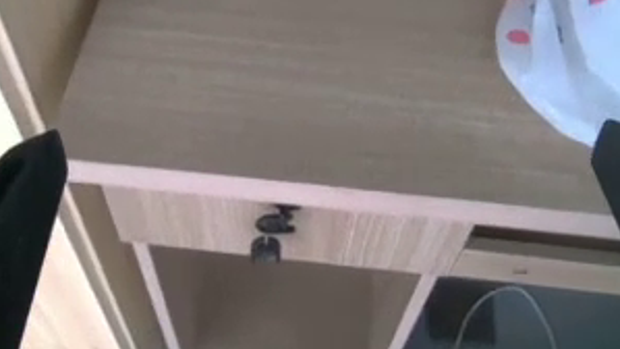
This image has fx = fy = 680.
Would pixel (484,323) be farther from the viewpoint than pixel (227,15)? (Y/N) Y
Would pixel (569,88) be farther from the viewpoint than pixel (106,217)? (Y/N) N
Estimate the camera's range to pixel (30,48). The depth is 47.7 cm.
How far is pixel (320,183) from where the picture was taken? It's roughly 46.1 cm from the lens.
In this picture, how far from the camera is pixel (129,156)? Pixel (129,156) sits about 46.2 cm away.
How far are pixel (227,15) and pixel (569,88) from each other? I'd say 25.8 cm.
